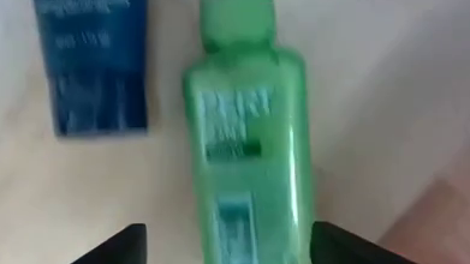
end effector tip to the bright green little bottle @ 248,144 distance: 3 cm
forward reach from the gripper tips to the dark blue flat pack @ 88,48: 2 cm
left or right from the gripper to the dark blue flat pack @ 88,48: left
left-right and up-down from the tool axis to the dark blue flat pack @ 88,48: 4 cm to the left and 5 cm up
